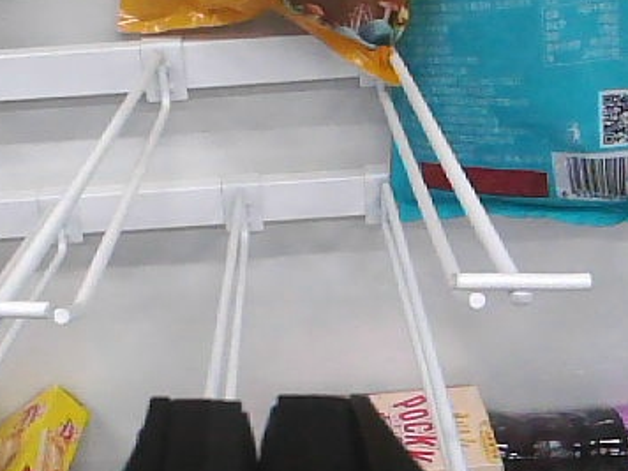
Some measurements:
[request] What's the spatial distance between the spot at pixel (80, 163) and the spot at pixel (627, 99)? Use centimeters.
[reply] 34.4 cm
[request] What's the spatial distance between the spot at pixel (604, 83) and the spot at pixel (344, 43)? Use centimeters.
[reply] 13.6 cm
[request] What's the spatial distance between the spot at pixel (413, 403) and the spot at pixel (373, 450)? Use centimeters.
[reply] 58.9 cm
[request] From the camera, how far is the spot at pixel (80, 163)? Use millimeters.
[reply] 582 mm
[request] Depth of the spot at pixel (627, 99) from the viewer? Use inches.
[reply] 17.7 in
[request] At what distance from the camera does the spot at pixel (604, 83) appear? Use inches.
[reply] 17.7 in
